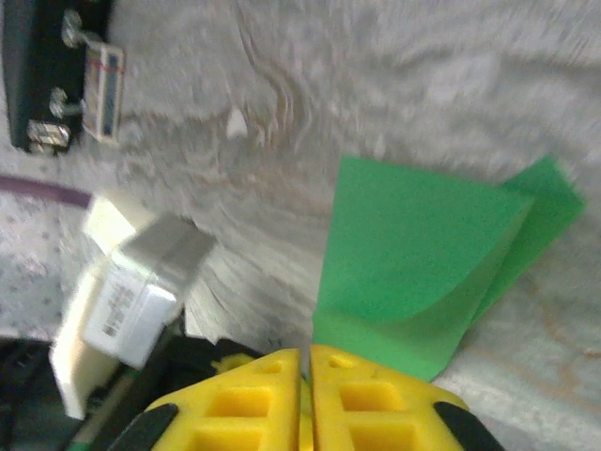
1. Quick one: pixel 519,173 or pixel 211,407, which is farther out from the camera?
pixel 519,173
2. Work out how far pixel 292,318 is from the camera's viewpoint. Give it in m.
0.188
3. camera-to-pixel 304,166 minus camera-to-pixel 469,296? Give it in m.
0.061
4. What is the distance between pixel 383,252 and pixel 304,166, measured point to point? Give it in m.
0.062
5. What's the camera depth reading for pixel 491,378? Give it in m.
0.118
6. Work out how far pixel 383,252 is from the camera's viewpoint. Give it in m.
0.139
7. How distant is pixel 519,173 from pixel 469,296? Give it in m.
0.041
